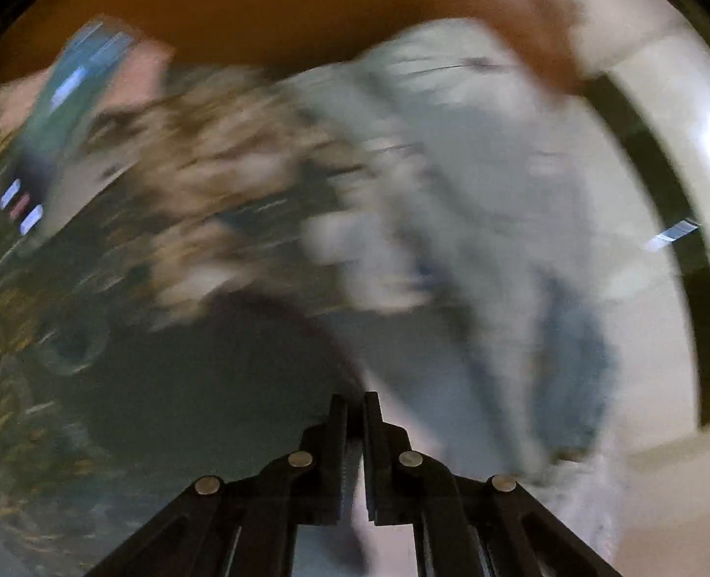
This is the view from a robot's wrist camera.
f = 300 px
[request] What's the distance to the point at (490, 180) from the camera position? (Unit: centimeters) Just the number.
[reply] 37.8
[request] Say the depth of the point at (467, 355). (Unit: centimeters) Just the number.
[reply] 35.3
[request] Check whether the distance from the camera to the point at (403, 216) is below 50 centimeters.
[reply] Yep
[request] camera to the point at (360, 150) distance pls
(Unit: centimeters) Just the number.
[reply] 35.6
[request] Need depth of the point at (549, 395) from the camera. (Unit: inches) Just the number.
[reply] 14.2
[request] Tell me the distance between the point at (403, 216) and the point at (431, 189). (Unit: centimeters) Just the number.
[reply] 5.4
